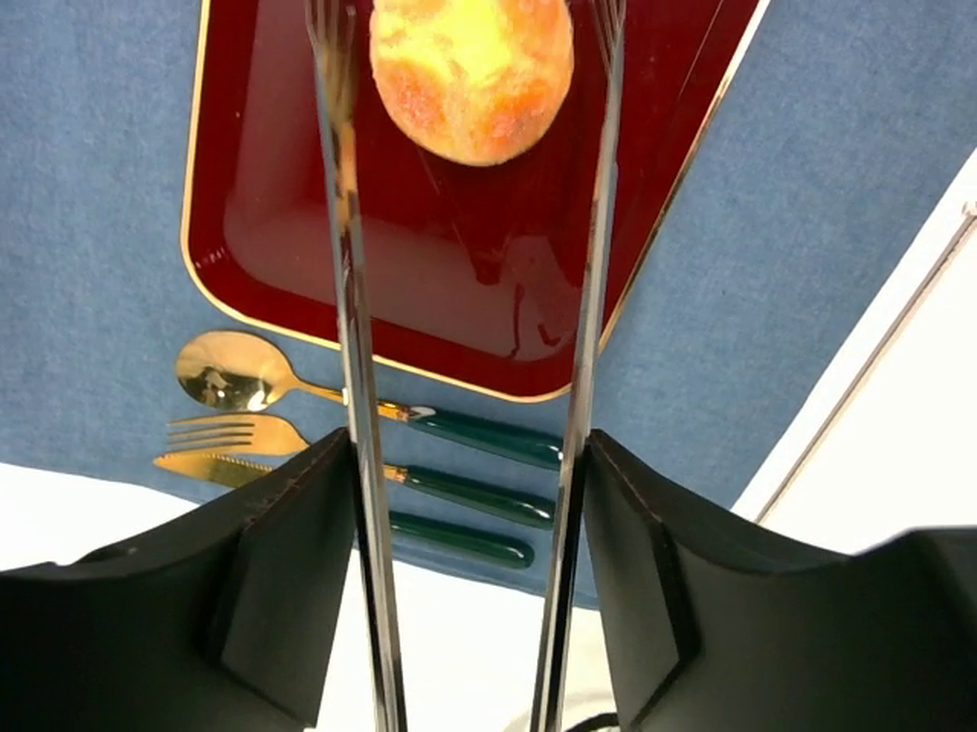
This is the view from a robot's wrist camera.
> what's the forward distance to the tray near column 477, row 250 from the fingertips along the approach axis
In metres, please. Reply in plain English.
In the gripper's forward direction, the gap from the tips to the tray near column 477, row 250 measures 0.108 metres.
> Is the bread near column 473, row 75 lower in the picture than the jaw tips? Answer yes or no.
No.
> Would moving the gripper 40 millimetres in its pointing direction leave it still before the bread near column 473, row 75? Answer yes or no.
yes
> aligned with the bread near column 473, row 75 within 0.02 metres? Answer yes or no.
no
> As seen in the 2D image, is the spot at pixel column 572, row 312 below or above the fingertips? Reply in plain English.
In the 2D image, the spot at pixel column 572, row 312 is above the fingertips.
